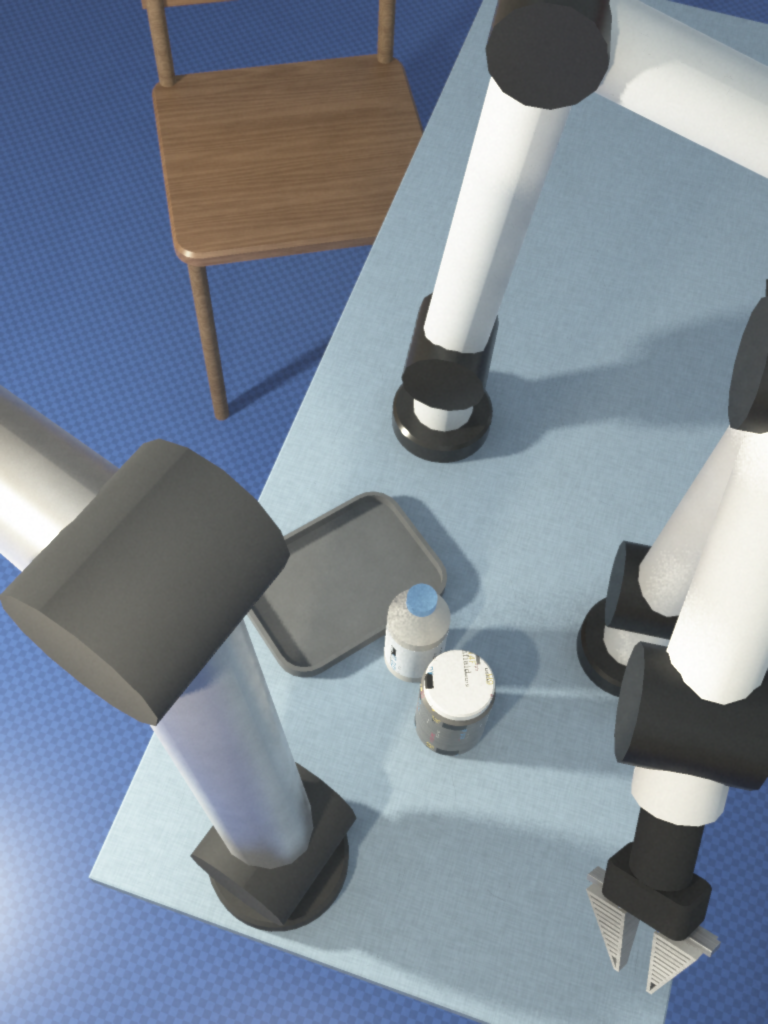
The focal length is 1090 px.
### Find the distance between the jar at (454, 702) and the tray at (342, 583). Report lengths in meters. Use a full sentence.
The actual distance between the jar at (454, 702) and the tray at (342, 583) is close to 0.24 m.

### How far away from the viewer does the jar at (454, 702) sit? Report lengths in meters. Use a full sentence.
The range from the camera to the jar at (454, 702) is 1.04 m.

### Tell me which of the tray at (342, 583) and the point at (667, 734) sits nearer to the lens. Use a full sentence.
Of the tray at (342, 583) and the point at (667, 734), nearest the camera position is the point at (667, 734).

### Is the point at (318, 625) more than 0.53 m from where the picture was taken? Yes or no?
Yes

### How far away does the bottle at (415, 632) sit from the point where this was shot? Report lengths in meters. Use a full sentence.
The range from the camera to the bottle at (415, 632) is 1.08 m.

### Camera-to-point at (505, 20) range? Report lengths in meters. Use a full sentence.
The range from the camera to the point at (505, 20) is 0.80 m.

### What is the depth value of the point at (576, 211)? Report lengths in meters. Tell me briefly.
The depth of the point at (576, 211) is 1.53 m.

